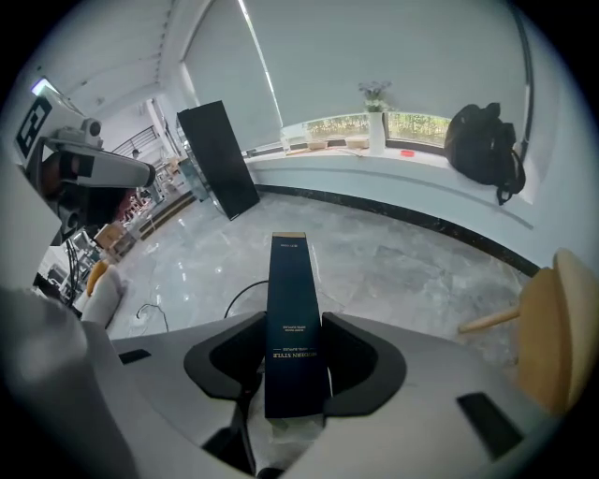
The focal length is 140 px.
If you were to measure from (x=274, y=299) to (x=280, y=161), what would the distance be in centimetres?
133.9

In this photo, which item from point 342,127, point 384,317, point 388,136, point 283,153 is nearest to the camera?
point 384,317

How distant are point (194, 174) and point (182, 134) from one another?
1398 mm

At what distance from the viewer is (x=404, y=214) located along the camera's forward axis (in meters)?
0.764

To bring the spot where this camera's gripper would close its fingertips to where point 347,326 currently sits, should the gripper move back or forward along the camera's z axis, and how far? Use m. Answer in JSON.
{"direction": "back", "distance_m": 0.025}

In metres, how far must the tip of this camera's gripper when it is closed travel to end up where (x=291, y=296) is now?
0.013

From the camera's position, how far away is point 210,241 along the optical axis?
3.891 ft

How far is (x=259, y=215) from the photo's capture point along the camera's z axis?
4.200 ft

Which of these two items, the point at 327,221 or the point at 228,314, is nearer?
the point at 228,314

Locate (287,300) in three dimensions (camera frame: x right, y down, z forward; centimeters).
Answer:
(-0.6, 5.0, 11.5)

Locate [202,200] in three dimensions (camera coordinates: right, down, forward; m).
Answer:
(-1.708, -0.771, 2.318)

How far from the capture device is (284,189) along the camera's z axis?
1440 mm

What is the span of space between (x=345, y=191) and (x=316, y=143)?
0.496m

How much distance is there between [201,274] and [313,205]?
3.377 feet

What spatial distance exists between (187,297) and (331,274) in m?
0.924

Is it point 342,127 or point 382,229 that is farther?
point 342,127

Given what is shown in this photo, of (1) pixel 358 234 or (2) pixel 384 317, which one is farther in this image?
(1) pixel 358 234

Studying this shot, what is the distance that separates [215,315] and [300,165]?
1.202m

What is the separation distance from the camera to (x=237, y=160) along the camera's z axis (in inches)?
46.62

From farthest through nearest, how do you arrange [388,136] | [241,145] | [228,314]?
1. [241,145]
2. [388,136]
3. [228,314]

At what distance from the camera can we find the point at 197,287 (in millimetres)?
818

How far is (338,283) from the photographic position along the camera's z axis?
24.92 inches

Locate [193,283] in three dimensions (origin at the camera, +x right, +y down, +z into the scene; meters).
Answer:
(-0.715, 0.291, 0.859)

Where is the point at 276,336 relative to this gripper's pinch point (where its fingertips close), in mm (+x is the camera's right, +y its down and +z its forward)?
(-7, 21, -8)

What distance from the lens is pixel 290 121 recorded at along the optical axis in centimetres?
105.0

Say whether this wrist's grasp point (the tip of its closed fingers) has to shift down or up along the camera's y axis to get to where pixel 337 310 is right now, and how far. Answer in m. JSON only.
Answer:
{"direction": "down", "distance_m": 0.232}

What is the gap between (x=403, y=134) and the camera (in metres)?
0.693
